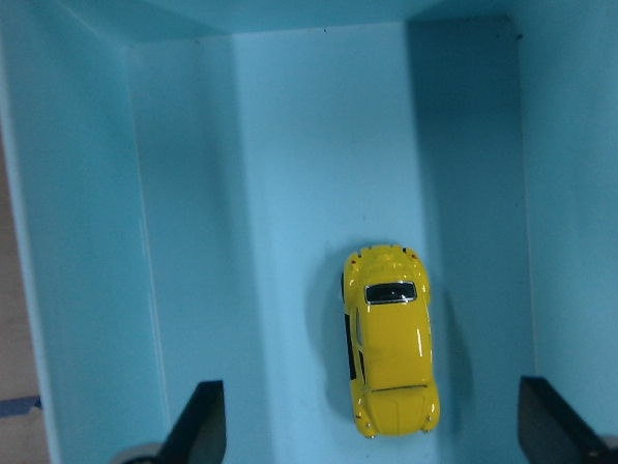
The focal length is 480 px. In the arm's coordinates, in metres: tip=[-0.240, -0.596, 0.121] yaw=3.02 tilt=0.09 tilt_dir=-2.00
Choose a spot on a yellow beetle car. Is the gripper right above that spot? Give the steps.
Yellow beetle car: pixel (385, 292)
Going straight down, the gripper lands at: (353, 329)
Error right in the picture ≈ 0.016 m
Error up in the picture ≈ 0.020 m
Picture right, in the arm's axes = (cos(yaw), sin(yaw)) = (cos(3.02), sin(3.02)) = (-0.993, 0.121)
Picture up, in the arm's axes = (-sin(yaw), cos(yaw)) = (-0.121, -0.993)
Move = error right × picture right + error up × picture up = 0.016 × (-0.993, 0.121) + 0.020 × (-0.121, -0.993) = (-0.018, -0.018) m
New position = tip + move = (-0.240, -0.596) + (-0.018, -0.018) = (-0.258, -0.614) m
Length of the move = √((-0.018)² + (-0.018)²) = 0.025 m
Lined up (within 0.02 m)? 0.025 ≥ 0.02, so no
